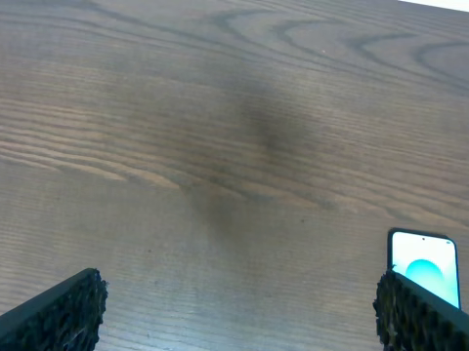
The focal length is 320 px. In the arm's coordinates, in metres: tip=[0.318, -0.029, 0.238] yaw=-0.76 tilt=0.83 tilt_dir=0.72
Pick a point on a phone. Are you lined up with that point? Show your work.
Phone: at (422, 256)
Where the gripper would land, going straight down: (218, 294)
Offset right in the picture ≈ 0.224 m
Offset up in the picture ≈ 0.040 m
Picture right, in the arm's axes = (cos(yaw), sin(yaw)) = (cos(-0.76), sin(-0.76)) = (0.725, -0.689)
Picture up, in the arm's axes = (-sin(yaw), cos(yaw)) = (0.689, 0.725)
Move = offset right × picture right + offset up × picture up = 0.224 × (0.725, -0.689) + 0.040 × (0.689, 0.725) = (0.190, -0.125) m
Goal = tip + move = (0.318, -0.029) + (0.190, -0.125) = (0.508, -0.154) m
Length of the move = √(0.190² + (-0.125)²) = 0.227 m
Lined up (within 0.02 m)? 0.227 ≥ 0.02, so no
